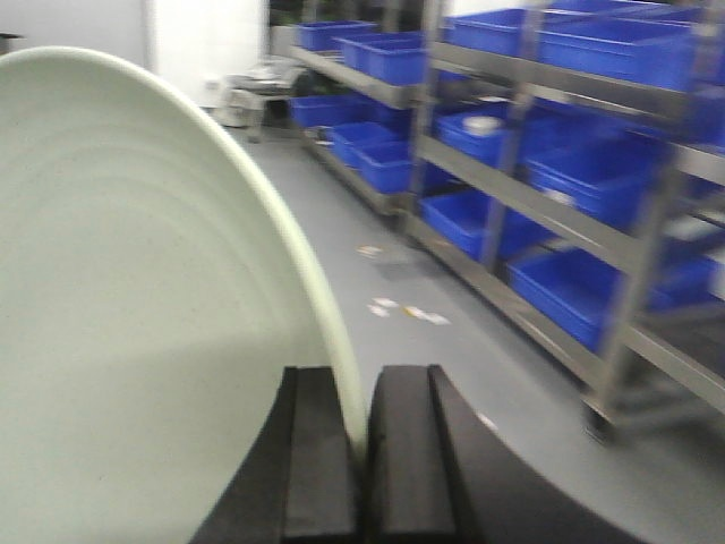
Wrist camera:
[request] Tell me the distance from the viewpoint to the spot at column 373, row 414. Report lengths in centimeters. Answer in JSON.
[reply] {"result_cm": 9.8}
[request] Tell me the distance from the viewpoint to the spot at column 295, row 517. Report lengths in centimeters. Answer in JSON.
[reply] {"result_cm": 7.3}
[request] Tell me the distance from the viewpoint to the spot at column 518, row 409. Report lengths in centimeters. Answer in JSON.
[reply] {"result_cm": 177.1}
[request] Tell me the distance from the viewpoint to the spot at column 459, row 417. Report lengths in centimeters. Answer in JSON.
[reply] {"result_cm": 9.1}
[request] Tell me the distance from the viewpoint to the spot at column 631, row 423. Report lengths in centimeters. Answer in JSON.
[reply] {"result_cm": 169.0}
[request] Tell me the distance from the viewpoint to the spot at column 338, row 478. Report lengths in centimeters. Answer in JSON.
[reply] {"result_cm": 8.0}
[request] Guess how far the spot at column 579, row 164 is from the lens. Report lengths in centimeters. Answer in JSON.
[reply] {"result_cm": 183.6}
